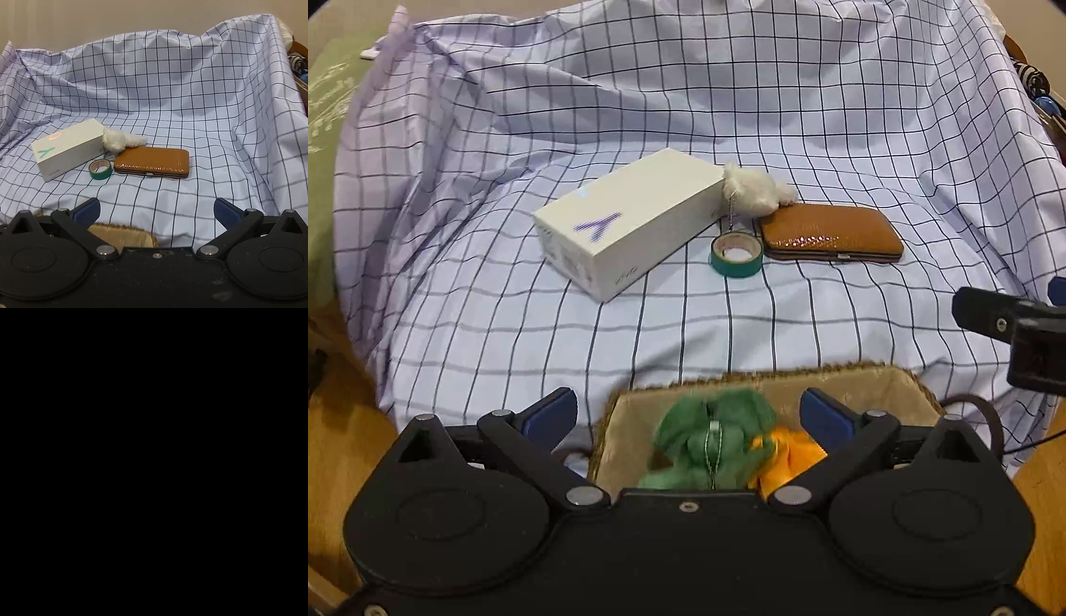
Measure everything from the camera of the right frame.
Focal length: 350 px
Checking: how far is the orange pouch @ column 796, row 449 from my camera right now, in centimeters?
The depth is 20.7 cm.
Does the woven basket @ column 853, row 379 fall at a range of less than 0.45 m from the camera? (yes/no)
yes
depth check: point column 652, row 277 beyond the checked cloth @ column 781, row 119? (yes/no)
no
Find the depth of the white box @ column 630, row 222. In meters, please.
About 0.272 m from the camera.
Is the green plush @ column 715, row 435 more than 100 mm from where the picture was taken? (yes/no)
yes
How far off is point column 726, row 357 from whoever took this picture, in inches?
9.9 in from the camera.
